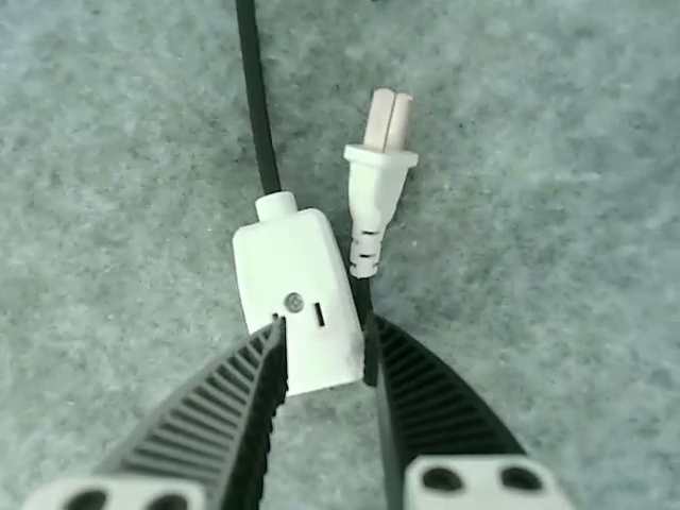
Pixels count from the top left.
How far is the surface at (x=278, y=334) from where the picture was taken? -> Estimated at 0.115 meters.
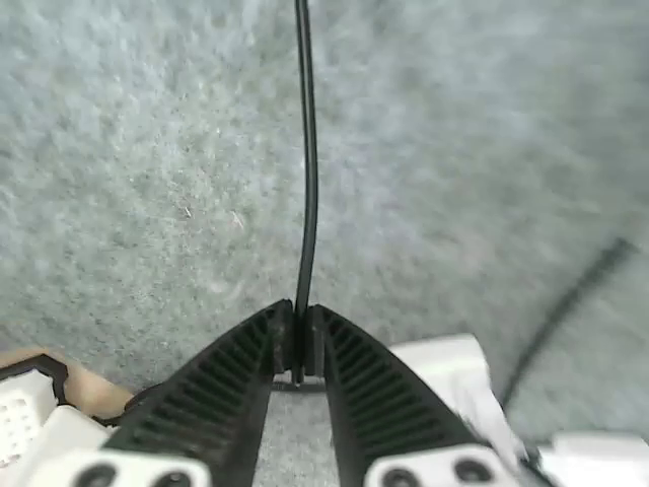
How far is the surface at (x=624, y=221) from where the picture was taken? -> Estimated at 0.185 meters.
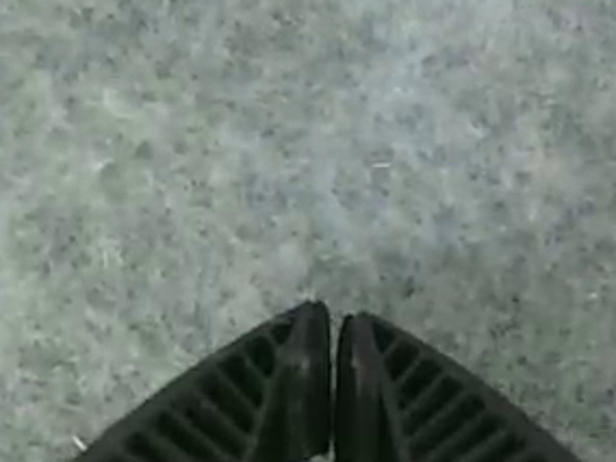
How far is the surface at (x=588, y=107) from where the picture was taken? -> Estimated at 0.157 meters.
